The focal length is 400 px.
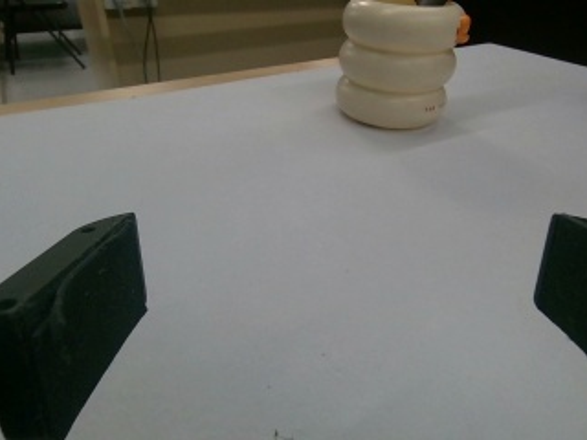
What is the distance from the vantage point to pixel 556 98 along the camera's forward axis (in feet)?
1.48

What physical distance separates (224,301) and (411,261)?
0.10m

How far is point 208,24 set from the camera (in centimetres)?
149.7

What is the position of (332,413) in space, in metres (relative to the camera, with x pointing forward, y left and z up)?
(0.145, -0.014, -0.071)

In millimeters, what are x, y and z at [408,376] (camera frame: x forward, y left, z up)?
(158, -46, -63)

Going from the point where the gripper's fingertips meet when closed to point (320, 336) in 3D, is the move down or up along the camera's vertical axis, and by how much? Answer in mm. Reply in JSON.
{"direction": "down", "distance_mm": 48}

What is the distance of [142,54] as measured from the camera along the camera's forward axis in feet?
4.71

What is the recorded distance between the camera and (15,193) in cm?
25.1

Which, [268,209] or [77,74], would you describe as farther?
[77,74]

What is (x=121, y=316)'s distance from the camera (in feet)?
0.27

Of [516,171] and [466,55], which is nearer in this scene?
[516,171]

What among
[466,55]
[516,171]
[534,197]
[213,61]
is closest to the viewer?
[534,197]

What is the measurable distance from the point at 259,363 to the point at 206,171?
6.36 inches

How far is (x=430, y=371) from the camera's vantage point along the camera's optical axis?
6.30 inches

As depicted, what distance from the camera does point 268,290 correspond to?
0.19 metres

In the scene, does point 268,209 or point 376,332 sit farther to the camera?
point 268,209

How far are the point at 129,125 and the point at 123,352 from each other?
23.9 cm

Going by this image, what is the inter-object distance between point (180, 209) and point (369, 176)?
0.439ft

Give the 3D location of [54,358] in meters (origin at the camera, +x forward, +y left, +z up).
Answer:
(0.062, 0.037, -0.022)

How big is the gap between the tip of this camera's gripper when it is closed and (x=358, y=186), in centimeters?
17.0

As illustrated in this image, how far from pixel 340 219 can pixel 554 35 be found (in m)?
0.80

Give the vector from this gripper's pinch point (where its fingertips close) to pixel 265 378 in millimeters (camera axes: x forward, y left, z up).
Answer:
(44, 22, -60)

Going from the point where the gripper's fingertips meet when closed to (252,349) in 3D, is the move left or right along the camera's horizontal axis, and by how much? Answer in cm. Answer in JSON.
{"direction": "left", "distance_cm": 2.8}

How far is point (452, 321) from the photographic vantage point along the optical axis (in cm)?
18.1

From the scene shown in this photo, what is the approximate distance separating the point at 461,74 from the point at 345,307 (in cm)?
45.0

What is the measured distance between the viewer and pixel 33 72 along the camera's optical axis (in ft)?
8.86

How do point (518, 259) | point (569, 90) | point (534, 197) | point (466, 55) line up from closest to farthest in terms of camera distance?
point (518, 259) → point (534, 197) → point (569, 90) → point (466, 55)
